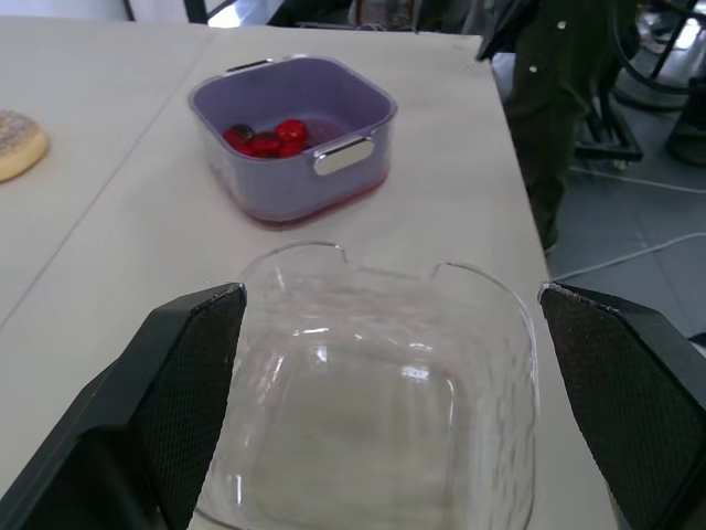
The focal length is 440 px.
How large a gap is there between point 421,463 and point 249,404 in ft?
0.339

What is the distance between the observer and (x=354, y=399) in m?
0.259

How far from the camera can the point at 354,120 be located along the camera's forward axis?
40.9 centimetres

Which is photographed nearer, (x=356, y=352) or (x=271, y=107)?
(x=356, y=352)

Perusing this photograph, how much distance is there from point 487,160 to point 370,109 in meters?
0.128

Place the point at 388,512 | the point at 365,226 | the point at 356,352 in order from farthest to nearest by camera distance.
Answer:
1. the point at 365,226
2. the point at 356,352
3. the point at 388,512

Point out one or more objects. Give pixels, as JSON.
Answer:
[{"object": "empty clear bowl", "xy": [375, 410]}]

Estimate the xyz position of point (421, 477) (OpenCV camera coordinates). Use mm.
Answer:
(36, 112, 229)

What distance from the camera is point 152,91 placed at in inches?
19.79

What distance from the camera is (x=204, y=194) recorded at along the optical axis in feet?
1.258

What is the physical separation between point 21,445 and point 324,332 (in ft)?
0.596

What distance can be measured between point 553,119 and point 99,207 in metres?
0.822

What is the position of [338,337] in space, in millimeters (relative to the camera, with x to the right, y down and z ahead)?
(-11, 47, 288)

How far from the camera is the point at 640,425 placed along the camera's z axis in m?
0.066

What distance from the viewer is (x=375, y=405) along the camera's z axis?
257 mm

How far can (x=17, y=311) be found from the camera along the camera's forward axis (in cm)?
30.2

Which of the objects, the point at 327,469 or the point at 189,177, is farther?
the point at 189,177

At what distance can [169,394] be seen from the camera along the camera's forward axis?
0.063 m
